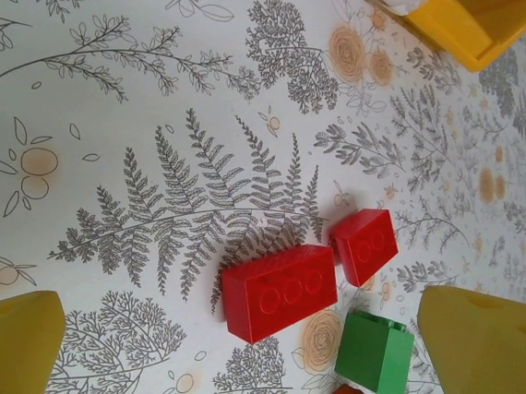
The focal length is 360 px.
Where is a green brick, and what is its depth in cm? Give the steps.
Pixel: (375, 352)
Endpoints: (340, 345), (410, 361)
Size in the image = √((410 - 340)² + (361 - 345)²) = 72 px
True size ≈ 4.4 cm
Depth = focal length · true size / size in the image = 360 · 4.4 / 72 = 22.0 cm
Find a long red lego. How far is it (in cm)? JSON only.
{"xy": [272, 292], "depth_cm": 17.7}
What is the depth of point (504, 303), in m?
0.078
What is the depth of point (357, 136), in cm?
25.9
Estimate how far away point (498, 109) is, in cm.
42.5
